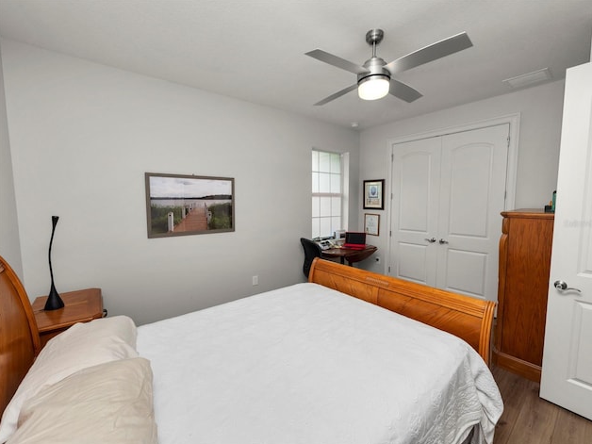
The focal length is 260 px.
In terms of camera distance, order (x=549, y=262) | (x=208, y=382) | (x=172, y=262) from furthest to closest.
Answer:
(x=172, y=262)
(x=549, y=262)
(x=208, y=382)

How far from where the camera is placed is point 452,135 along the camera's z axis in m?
3.32

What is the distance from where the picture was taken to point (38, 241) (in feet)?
6.75

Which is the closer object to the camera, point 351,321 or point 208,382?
point 208,382

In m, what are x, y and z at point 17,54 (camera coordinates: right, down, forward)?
(-2.05, -1.23, 1.94)

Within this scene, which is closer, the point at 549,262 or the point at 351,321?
the point at 351,321

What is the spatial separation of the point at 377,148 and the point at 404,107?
0.91m

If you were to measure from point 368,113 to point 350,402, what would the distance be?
3.37 m

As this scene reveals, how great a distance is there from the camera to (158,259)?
260 centimetres

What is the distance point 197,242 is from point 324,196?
212cm

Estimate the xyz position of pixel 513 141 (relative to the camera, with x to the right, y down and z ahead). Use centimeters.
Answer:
(240, -89, 287)

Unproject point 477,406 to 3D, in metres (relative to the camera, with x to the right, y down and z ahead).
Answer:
(0.91, 0.93, 1.30)

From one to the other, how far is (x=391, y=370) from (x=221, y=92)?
2955mm

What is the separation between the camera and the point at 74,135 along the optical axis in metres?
2.15

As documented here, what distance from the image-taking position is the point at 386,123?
13.0 ft

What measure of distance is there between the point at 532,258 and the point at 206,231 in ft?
9.71

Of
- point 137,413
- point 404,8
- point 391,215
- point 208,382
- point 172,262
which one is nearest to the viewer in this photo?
point 137,413

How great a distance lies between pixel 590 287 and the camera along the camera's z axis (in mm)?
1616

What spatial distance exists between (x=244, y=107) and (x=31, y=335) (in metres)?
2.69

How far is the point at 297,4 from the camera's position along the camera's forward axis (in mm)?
1564

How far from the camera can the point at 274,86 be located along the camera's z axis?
268cm

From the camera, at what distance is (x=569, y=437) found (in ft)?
5.12

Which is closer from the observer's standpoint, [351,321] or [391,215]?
[351,321]
